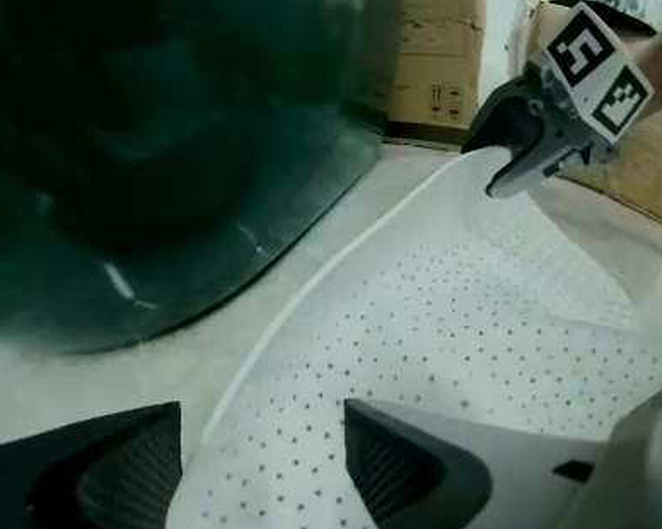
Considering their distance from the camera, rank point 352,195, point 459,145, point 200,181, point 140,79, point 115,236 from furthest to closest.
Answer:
1. point 459,145
2. point 352,195
3. point 200,181
4. point 115,236
5. point 140,79

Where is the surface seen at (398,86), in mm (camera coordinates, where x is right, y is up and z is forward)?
(242, 578, 768)

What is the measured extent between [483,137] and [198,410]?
15.78 inches

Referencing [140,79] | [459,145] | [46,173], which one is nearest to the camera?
[46,173]

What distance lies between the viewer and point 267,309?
0.263 metres

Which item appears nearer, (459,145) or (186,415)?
(186,415)

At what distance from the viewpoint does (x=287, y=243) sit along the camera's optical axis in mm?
324

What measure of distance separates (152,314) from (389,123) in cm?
93.1

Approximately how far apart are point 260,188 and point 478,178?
24.3 centimetres

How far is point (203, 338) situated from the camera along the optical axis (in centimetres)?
22.7

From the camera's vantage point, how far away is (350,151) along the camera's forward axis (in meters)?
0.410

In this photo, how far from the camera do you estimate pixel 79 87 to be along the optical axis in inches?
3.14

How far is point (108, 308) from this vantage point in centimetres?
16.7

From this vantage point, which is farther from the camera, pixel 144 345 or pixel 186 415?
pixel 144 345

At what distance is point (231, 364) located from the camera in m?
0.210

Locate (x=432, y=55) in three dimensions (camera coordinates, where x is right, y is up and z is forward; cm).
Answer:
(33.6, 62.3, 66.6)

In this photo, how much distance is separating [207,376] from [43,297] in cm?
15.4

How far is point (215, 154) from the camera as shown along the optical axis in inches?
7.19

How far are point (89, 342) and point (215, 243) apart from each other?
0.163 meters

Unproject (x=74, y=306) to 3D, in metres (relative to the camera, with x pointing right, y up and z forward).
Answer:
(-0.205, -0.034, 0.143)

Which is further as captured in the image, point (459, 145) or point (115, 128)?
point (459, 145)

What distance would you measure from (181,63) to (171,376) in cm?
24.9

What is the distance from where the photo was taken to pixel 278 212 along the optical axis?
0.941ft
